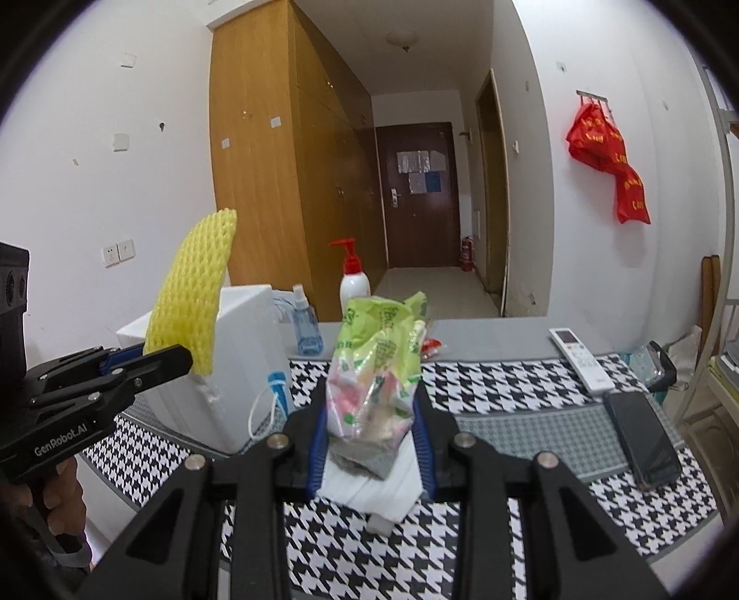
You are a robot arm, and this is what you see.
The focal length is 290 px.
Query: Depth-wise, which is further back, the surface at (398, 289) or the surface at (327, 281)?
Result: the surface at (398, 289)
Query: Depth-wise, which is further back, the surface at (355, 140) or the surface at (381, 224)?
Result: the surface at (381, 224)
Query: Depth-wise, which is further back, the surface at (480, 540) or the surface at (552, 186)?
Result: the surface at (552, 186)
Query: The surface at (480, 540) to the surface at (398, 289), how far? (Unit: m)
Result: 3.11 metres
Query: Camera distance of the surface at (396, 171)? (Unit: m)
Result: 3.45 metres
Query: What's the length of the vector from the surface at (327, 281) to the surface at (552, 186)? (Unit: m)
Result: 1.41 metres
